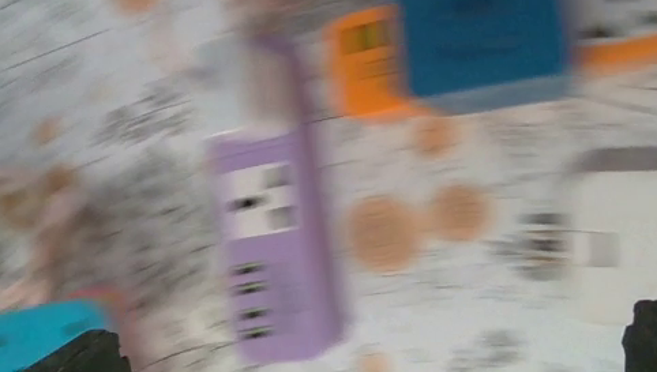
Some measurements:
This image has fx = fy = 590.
Question: The surface at column 207, row 360 closer than 40 cm to the lens?
Answer: yes

Question: Please report how much more distance separates the camera from the surface at column 420, row 295 than from the surface at column 590, row 44.
Answer: 5.8 cm

Question: At what distance from the camera does the surface at column 261, row 96 appear?
Answer: 25.8 cm

Question: Quick one: depth of the surface at column 417, row 85?
Answer: 19.7 cm

Question: Report the depth value at the surface at column 526, row 27.
Answer: 18.1 cm

Question: What depth does the camera see the surface at column 18, row 265 at?
Answer: 39.3 cm

